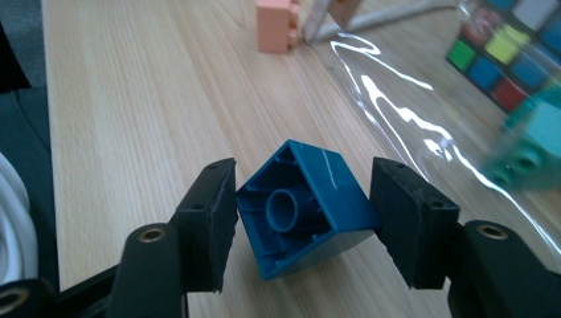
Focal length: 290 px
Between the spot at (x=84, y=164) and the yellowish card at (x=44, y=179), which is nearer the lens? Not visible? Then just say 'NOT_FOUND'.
NOT_FOUND
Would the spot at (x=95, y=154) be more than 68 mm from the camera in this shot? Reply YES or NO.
YES
